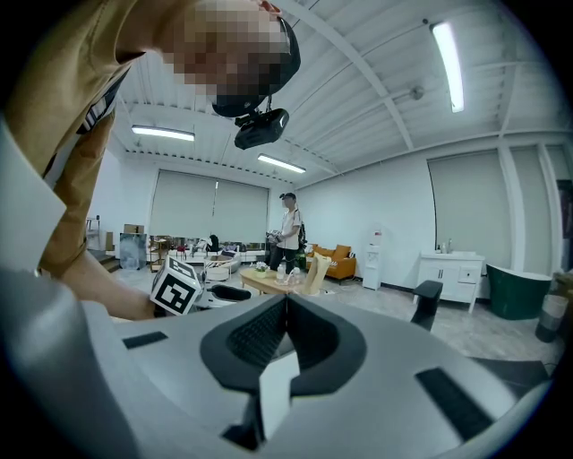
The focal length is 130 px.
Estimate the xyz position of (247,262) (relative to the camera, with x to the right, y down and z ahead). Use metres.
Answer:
(-1.184, 1.061, 3.928)

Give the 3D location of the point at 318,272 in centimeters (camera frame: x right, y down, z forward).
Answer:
(9.7, 13.9, 39.9)

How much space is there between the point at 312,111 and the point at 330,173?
1980mm

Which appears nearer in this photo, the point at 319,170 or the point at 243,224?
the point at 319,170

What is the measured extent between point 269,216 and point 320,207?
1629 mm

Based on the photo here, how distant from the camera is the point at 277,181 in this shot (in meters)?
4.453

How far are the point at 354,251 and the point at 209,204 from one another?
13.212 feet

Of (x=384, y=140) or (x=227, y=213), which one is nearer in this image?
(x=384, y=140)

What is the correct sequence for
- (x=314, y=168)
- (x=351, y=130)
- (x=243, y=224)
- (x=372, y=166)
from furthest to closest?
1. (x=243, y=224)
2. (x=314, y=168)
3. (x=372, y=166)
4. (x=351, y=130)

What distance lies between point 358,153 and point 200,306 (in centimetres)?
341.2

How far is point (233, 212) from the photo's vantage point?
3.918 metres

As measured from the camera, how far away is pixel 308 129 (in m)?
2.037

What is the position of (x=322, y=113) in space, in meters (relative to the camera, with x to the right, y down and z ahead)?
(0.541, -1.710, 1.649)

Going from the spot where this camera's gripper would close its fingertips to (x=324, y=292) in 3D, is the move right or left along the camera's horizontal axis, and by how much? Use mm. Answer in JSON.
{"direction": "right", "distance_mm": 654}

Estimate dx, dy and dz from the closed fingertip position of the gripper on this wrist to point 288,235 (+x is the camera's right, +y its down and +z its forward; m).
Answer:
(0.035, 0.067, 1.848)

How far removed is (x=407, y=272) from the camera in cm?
192.6

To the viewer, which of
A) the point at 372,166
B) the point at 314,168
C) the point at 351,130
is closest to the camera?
the point at 351,130

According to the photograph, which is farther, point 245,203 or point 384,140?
point 245,203

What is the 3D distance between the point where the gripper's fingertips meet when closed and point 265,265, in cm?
162.4

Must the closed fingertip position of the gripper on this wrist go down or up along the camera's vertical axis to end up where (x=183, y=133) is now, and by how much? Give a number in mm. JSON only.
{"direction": "up", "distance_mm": 1574}

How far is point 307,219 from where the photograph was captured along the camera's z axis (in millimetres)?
4264

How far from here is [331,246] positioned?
3473mm

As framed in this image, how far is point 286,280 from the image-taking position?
4.986ft

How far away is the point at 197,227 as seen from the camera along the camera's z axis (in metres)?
3.399

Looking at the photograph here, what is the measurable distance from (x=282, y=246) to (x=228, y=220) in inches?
100.84

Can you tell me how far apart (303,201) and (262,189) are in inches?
56.32

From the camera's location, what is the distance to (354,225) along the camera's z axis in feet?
9.680
